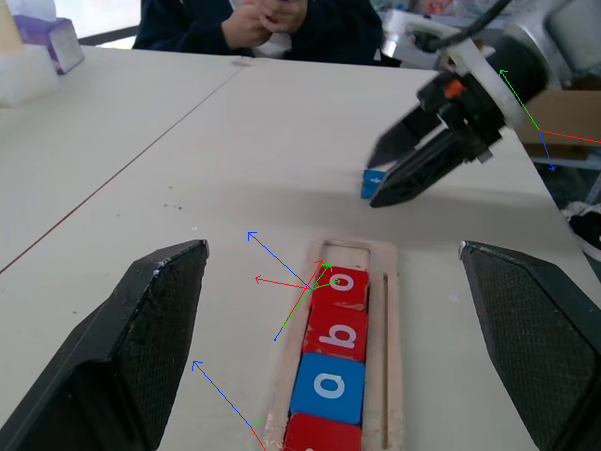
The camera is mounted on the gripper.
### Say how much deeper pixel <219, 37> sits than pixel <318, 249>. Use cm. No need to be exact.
53

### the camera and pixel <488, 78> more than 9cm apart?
yes

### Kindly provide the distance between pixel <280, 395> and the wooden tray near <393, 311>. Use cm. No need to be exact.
8

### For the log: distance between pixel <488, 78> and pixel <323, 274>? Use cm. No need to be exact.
16

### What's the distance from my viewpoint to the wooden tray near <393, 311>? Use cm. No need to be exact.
21

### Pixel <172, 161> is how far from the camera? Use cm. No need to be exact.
34

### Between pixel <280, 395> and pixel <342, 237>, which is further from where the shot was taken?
pixel <342, 237>

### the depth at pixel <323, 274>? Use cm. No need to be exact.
22

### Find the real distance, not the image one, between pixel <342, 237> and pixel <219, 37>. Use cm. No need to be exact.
69

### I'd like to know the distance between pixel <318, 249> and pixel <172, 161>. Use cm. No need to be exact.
18

